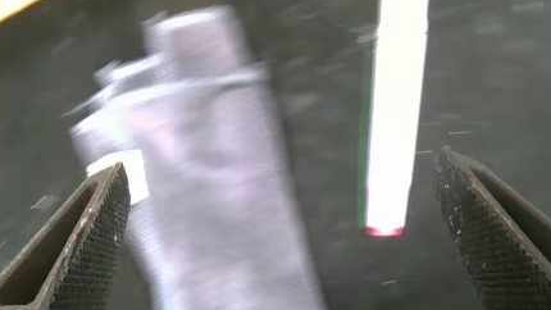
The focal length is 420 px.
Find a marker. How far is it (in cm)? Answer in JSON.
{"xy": [397, 96], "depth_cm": 24.3}
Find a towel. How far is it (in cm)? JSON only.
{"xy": [218, 249], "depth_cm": 21.6}
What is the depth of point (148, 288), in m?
0.241
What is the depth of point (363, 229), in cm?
24.9
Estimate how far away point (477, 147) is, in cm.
25.3
